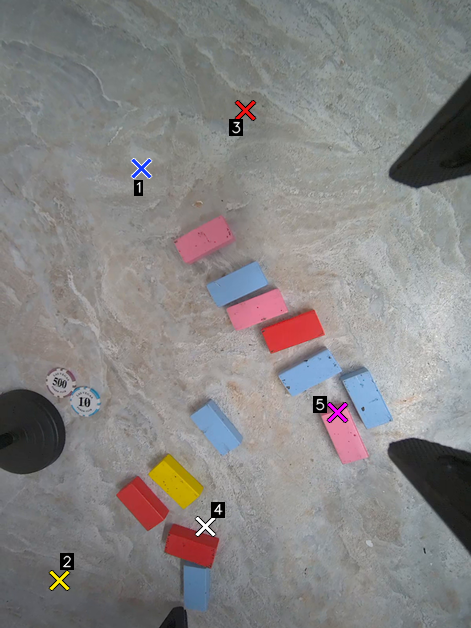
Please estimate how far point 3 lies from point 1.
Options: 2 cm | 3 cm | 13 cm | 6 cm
13 cm
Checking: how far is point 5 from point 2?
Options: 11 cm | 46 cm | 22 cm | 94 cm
46 cm
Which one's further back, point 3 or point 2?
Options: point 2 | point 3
point 2
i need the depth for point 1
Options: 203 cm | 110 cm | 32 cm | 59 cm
32 cm
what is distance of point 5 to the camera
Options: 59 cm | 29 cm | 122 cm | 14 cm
29 cm
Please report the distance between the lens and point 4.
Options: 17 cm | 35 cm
35 cm
